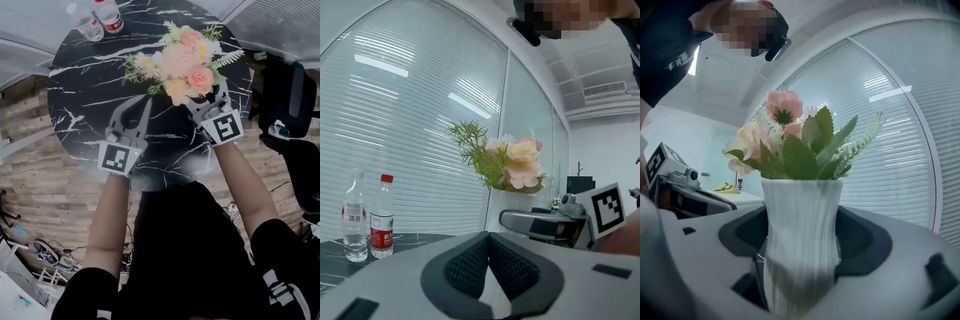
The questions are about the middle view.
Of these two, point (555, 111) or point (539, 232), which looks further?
point (555, 111)

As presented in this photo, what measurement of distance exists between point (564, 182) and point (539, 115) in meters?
1.295

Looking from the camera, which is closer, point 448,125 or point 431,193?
point 431,193

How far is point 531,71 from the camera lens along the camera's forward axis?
4.104 feet

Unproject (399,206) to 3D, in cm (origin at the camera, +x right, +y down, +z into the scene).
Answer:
(-35.0, 19.1, 43.4)

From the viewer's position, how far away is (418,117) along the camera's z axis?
0.515 metres

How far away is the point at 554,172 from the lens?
1418mm

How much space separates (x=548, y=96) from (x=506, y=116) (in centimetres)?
122.0

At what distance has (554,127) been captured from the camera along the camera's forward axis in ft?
5.088

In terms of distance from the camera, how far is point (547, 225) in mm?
114

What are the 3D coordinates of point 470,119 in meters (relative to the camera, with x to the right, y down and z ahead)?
(-0.058, -0.237, 0.685)

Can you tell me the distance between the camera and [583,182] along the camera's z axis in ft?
3.849

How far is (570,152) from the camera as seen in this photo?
2.217 metres

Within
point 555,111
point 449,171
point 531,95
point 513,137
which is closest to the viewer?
point 449,171

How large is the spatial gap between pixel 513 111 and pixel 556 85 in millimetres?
1957

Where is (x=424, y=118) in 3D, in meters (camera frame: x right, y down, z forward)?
(-0.264, -0.198, 0.530)

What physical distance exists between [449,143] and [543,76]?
1.948 meters

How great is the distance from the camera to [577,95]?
6.565 ft

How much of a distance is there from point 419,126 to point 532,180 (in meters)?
0.547

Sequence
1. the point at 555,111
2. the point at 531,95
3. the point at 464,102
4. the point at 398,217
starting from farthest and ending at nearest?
the point at 555,111 > the point at 531,95 > the point at 464,102 > the point at 398,217

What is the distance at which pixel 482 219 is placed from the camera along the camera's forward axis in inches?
26.74

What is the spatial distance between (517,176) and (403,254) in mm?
130

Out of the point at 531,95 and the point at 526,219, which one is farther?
the point at 531,95
